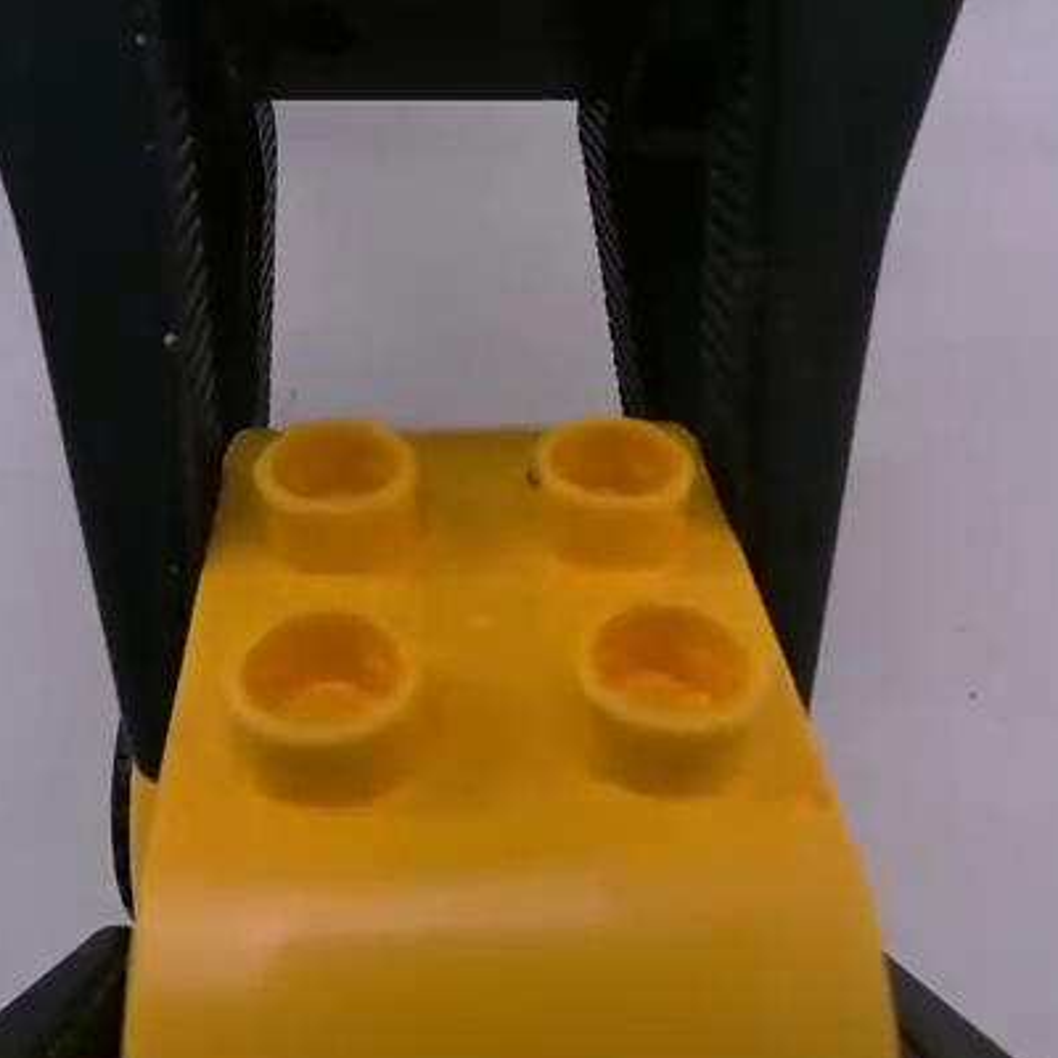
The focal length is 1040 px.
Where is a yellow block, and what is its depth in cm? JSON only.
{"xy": [506, 940], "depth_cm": 5.2}
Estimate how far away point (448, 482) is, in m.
0.078
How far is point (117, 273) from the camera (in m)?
0.063
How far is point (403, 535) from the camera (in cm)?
7.2
